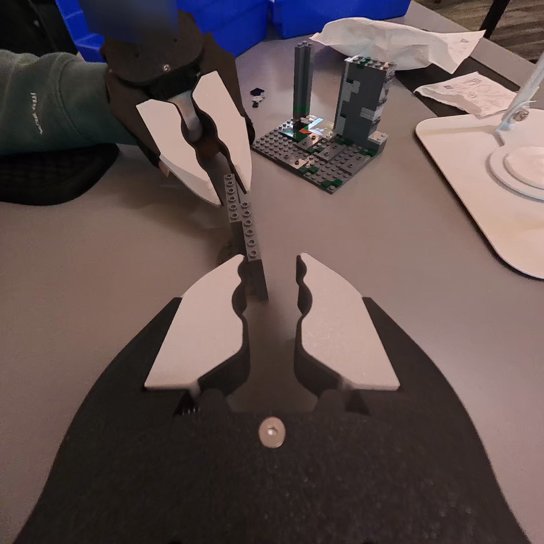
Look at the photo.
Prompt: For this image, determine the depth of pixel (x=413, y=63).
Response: 0.324 m.

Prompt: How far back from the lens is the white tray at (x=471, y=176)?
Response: 0.230 m.

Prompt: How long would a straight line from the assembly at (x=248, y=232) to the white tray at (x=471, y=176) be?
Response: 0.244 m.

